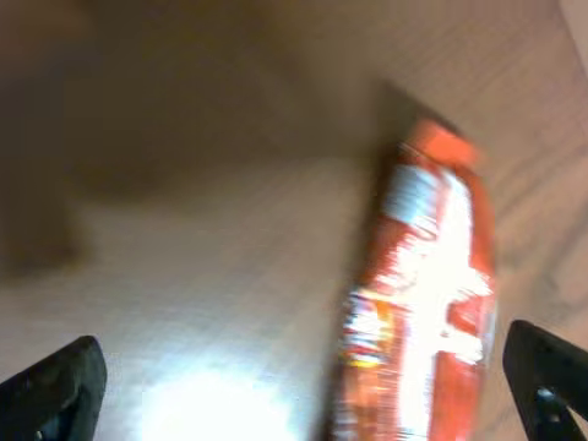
Query: What's the distance between the gripper's fingertips and the orange-red glossy packet at pixel (422, 294)?
A) 0.404 meters
B) 0.186 meters
C) 0.085 meters
Result: C
